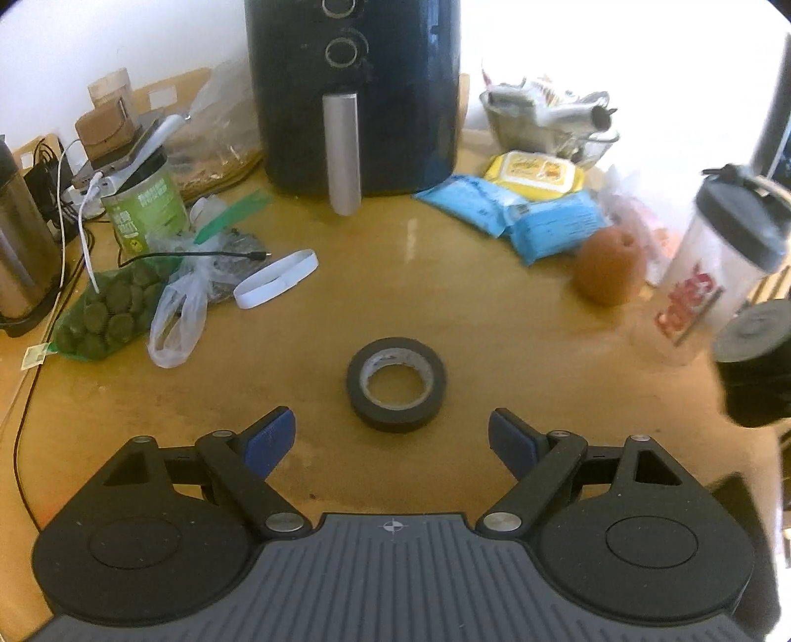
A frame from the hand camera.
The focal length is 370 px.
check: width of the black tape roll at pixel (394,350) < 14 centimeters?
Yes

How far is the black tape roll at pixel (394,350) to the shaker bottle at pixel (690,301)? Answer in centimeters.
24.5 centimeters

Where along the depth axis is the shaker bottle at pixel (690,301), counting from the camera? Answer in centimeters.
22.0 centimeters

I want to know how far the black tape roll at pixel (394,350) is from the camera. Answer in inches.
11.0 inches

